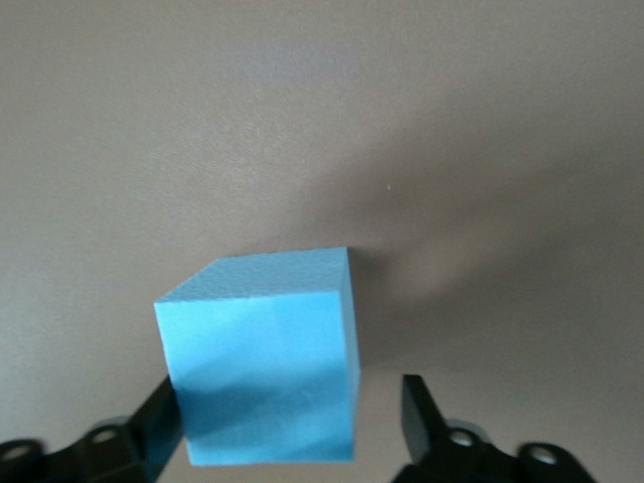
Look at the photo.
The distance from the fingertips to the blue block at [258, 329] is 61 mm.
